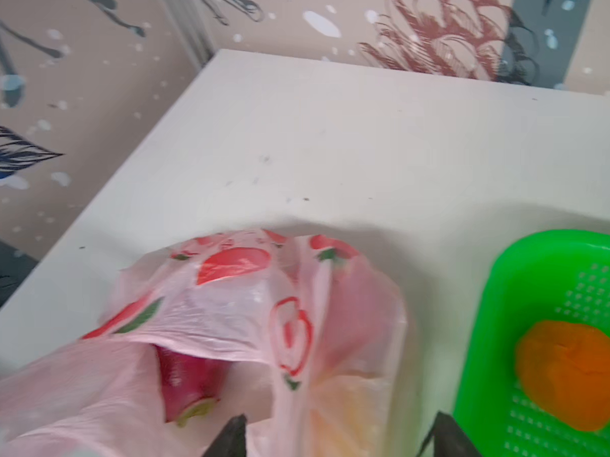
Query: Please compute the straight-line distance between the magenta dragon fruit at column 188, row 385 and the surface at column 16, row 73.
[a] 47.8 centimetres
[b] 127.7 centimetres
[c] 29.2 centimetres
[d] 78.1 centimetres
Result: [a]
Query: How far apart are the surface at column 421, row 206 and the surface at column 484, row 339 in real space, point to point?
[a] 20.4 centimetres
[b] 210.8 centimetres
[c] 44.4 centimetres
[d] 96.8 centimetres
Result: [a]
Query: Depth to the magenta dragon fruit at column 188, row 385, please.
[a] 29.5 centimetres
[b] 62.3 centimetres
[c] 42.9 centimetres
Result: [a]
Query: Which object lies further away from the lens, the surface at column 566, row 179 or the surface at column 573, row 408?
[a] the surface at column 566, row 179
[b] the surface at column 573, row 408
Result: [a]
